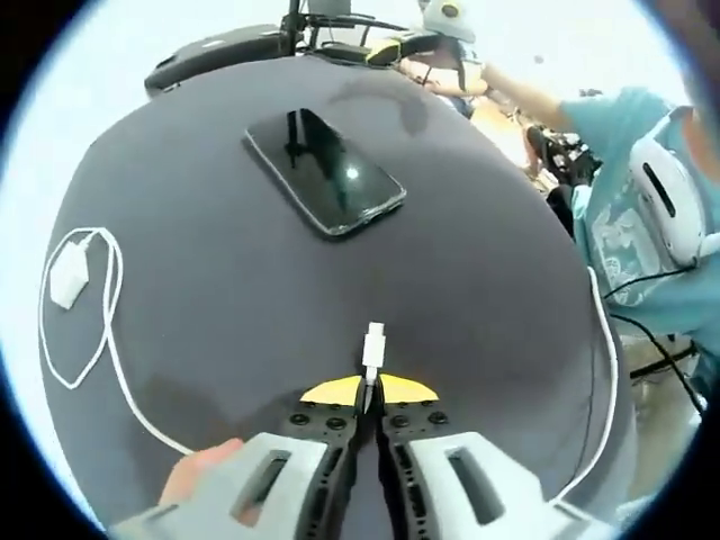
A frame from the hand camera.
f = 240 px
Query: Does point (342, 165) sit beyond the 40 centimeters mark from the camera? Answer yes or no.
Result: No
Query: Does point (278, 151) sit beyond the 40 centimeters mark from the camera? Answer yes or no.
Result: No
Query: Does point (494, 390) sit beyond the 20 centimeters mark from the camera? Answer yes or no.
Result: No
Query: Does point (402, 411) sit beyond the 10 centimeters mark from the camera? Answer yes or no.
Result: No
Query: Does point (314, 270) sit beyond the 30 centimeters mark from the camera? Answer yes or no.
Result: No
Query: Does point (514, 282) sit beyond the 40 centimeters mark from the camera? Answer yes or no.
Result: No
